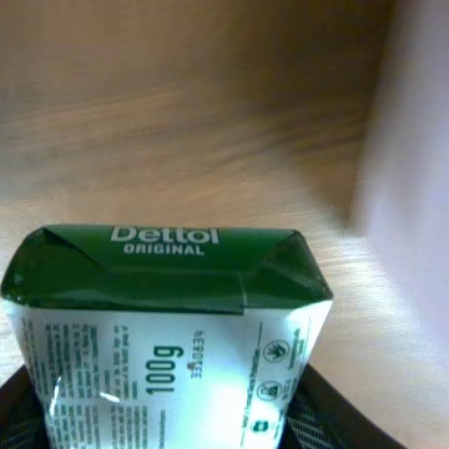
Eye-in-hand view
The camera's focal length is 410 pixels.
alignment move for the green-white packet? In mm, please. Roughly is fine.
right 1mm, up 33mm
